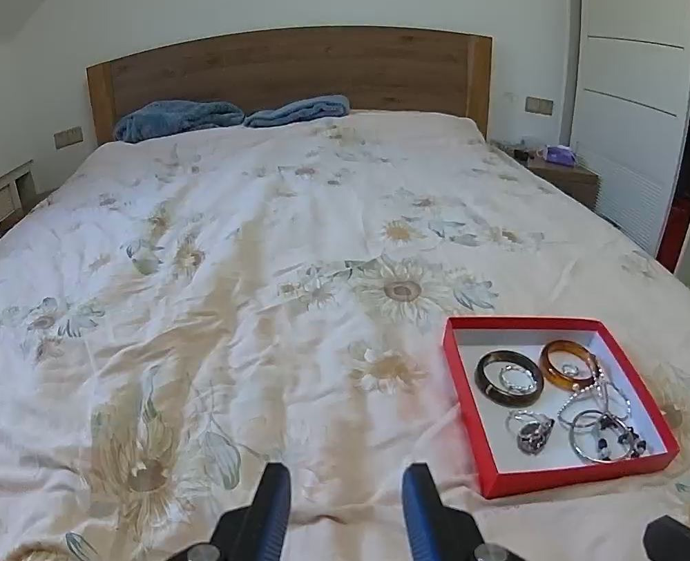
What's the camera depth reading for the spot at pixel (24, 402) in centimetres? Leave out the unit.

36.7

What is the distance between the camera and the spot at pixel (49, 434) in centimetres? Leave out the unit.

32.7

Which sits in front relative to the camera, the spot at pixel (452, 178) or the spot at pixel (347, 310)?

spot at pixel (347, 310)

Estimate depth: the spot at pixel (583, 152). I need it in centimetres. Leave out the unit.

187.0

Is the spot at pixel (532, 424) or is the spot at pixel (609, 486) the farther one from the camera?

spot at pixel (532, 424)

How far is it from the spot at pixel (532, 424) over to the spot at pixel (609, 486) in centimetres? Leave out the unit.

9.8

